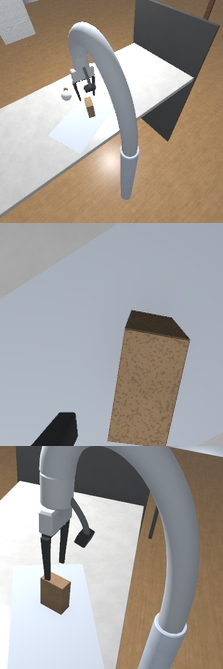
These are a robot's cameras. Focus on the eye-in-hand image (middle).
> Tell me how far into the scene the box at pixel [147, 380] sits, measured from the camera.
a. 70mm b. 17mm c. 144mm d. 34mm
c
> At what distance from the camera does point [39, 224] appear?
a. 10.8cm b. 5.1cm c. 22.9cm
c
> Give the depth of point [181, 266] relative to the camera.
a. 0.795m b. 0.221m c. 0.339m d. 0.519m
b
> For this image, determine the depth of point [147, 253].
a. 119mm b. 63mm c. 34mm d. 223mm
d
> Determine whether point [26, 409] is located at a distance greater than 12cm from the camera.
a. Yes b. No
a
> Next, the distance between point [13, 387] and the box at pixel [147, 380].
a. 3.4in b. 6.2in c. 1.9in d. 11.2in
b
